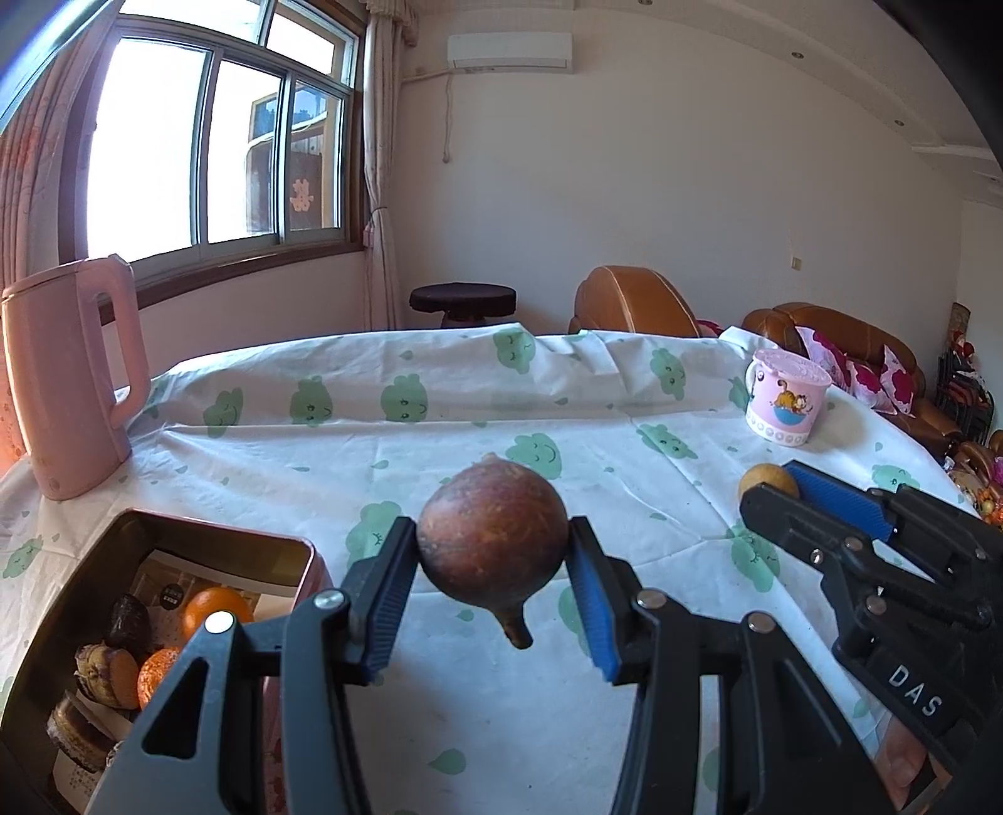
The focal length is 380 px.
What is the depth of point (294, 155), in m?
1.381
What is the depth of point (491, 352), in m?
0.381
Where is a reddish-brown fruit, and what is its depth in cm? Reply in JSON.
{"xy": [493, 530], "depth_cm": 9.6}
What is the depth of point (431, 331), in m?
0.396
